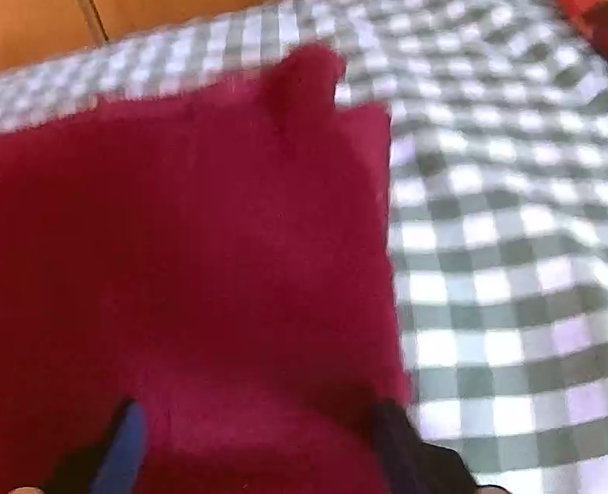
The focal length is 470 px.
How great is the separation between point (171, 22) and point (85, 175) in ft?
1.03

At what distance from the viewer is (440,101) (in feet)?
0.86

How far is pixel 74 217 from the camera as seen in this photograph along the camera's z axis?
0.19 m

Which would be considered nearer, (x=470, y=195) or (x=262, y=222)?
(x=262, y=222)

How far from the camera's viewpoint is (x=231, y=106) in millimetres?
218

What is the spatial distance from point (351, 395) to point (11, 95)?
397 mm

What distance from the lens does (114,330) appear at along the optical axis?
15.1cm

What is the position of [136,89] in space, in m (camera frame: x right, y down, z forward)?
(-0.118, -0.116, 0.319)

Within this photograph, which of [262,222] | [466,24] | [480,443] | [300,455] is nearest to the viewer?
[300,455]

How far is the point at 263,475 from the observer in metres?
0.12

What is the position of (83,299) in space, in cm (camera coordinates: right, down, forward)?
(-8.0, 1.8, 16.1)

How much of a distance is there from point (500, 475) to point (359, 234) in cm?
9.7

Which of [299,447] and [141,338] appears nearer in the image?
[299,447]

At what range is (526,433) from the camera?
0.15 metres

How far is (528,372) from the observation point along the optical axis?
161mm

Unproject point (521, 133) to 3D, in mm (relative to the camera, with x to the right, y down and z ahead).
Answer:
(122, -65, 244)

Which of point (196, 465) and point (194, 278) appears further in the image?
point (194, 278)

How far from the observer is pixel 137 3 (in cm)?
42.0

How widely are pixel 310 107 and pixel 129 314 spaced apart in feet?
0.39

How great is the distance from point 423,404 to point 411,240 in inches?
2.94

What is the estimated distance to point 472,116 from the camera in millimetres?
253

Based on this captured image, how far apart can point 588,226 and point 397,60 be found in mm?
162

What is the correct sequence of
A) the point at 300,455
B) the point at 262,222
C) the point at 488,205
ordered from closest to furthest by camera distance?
the point at 300,455 → the point at 262,222 → the point at 488,205
